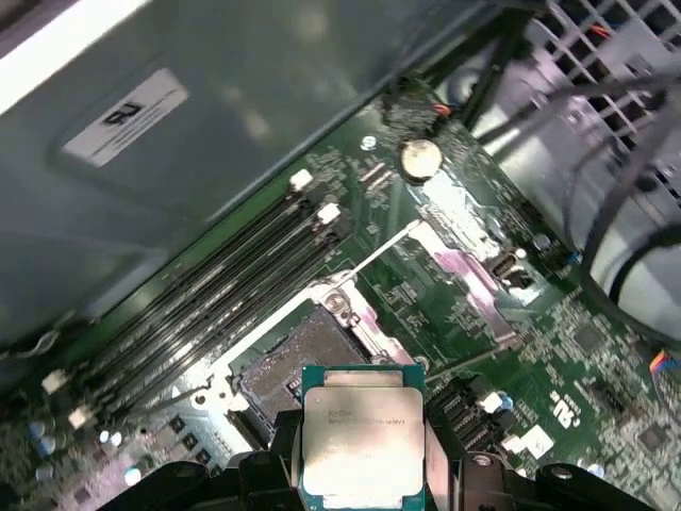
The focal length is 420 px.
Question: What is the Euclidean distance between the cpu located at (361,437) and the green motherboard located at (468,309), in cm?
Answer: 9.3 centimeters

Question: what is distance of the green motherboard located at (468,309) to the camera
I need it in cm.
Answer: 21.1 centimeters

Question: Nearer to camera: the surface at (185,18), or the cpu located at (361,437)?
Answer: The surface at (185,18)

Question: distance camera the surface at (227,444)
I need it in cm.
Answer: 20.6 centimeters

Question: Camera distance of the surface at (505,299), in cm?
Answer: 21.1 centimeters

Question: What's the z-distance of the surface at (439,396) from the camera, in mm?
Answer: 204 millimeters

